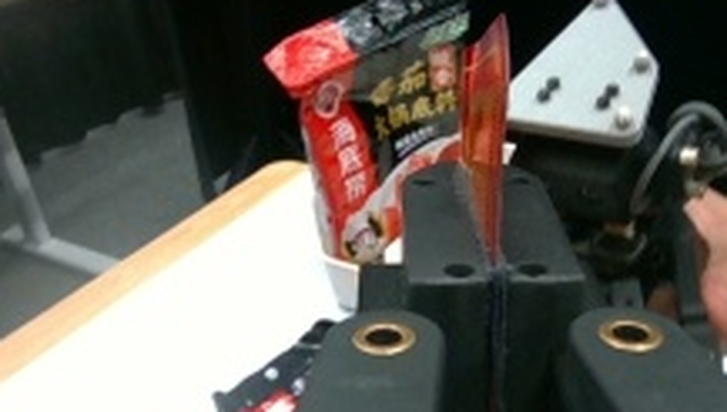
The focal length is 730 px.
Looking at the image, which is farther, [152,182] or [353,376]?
[152,182]

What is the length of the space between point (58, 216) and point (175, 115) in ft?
2.471

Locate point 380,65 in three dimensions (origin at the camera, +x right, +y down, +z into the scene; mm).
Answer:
(12, -93, 491)

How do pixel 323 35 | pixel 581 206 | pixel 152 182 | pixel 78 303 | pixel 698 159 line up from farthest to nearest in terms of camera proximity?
pixel 152 182
pixel 78 303
pixel 323 35
pixel 581 206
pixel 698 159

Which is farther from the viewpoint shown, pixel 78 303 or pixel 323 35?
pixel 78 303

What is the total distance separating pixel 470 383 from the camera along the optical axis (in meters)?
0.087

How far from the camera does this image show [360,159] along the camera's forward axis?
1.647 ft

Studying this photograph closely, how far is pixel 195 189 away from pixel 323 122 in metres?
1.809

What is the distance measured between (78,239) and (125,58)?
0.881 metres

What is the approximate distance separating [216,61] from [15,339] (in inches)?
46.03

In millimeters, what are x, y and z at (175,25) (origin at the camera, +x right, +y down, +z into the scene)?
(-393, -380, 1598)

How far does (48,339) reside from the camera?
569 mm

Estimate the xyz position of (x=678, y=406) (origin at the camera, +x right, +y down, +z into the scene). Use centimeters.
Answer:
(2.9, 1.8, 6.3)

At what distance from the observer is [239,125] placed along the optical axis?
5.766 feet

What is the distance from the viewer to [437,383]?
6.9 cm

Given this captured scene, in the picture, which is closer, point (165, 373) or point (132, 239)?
point (165, 373)

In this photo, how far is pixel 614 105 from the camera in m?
0.234

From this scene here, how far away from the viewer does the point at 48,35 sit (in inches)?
94.97

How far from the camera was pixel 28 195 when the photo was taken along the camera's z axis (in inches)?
74.85

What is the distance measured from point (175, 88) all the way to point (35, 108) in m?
0.565

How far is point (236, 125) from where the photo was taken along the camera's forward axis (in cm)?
175.4

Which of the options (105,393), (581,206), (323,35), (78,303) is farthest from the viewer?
(78,303)

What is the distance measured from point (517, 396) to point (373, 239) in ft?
1.443
